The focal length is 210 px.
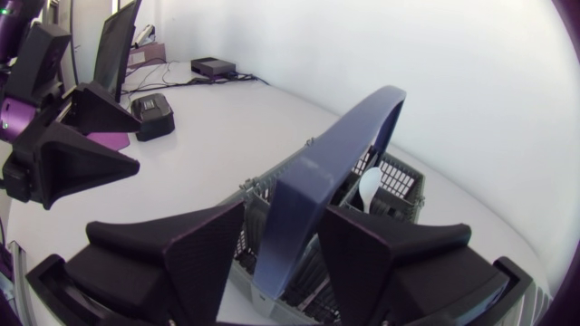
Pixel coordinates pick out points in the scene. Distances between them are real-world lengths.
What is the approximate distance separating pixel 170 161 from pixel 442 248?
415 millimetres

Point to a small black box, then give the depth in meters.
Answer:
(213, 66), 0.771 meters

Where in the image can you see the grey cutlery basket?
(398, 181)

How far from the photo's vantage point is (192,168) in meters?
0.35

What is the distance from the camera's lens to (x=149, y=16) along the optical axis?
5.596 feet

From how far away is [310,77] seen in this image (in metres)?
0.64

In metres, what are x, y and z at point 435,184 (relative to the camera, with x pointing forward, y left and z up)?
(0.389, -0.367, -0.075)

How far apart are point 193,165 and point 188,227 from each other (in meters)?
0.33

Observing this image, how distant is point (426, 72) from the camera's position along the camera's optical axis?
0.38m

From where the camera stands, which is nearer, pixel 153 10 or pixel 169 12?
pixel 169 12

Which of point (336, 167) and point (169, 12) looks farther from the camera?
point (169, 12)

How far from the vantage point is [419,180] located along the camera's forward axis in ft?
0.71

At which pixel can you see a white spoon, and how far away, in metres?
(371, 185), 0.200 metres

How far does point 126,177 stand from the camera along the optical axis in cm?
11.5

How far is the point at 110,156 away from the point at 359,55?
0.58 m

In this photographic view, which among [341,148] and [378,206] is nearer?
[341,148]

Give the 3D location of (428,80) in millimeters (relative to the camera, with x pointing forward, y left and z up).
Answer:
(388, -358, 178)

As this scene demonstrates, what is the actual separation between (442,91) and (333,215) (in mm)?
491

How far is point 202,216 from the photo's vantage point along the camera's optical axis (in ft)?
0.25

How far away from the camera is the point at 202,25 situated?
994 mm
